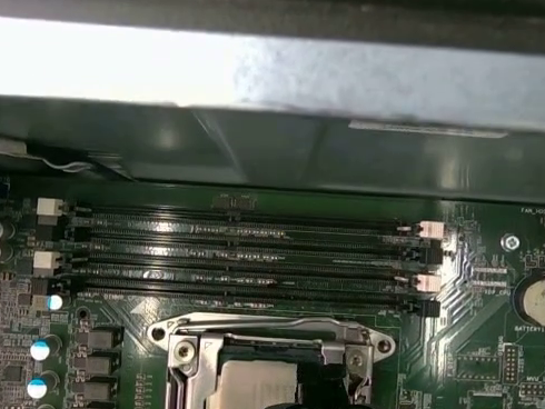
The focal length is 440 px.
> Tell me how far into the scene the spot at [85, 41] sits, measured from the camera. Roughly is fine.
About 38 mm.
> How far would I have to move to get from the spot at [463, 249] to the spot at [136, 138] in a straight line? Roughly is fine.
About 137 mm.
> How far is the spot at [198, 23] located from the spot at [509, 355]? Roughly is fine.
About 195 mm.
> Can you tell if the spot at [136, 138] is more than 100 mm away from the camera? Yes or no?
Yes.
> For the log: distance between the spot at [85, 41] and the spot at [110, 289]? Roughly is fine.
About 162 mm.
